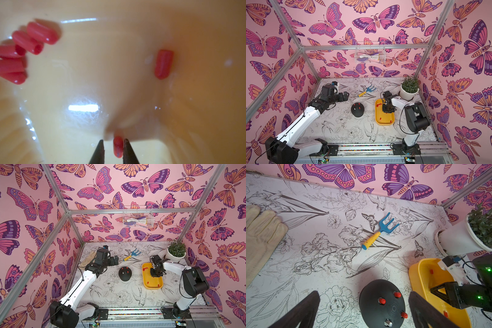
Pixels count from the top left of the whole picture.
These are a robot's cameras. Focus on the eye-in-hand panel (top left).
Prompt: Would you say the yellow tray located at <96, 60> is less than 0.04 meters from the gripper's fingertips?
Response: nope

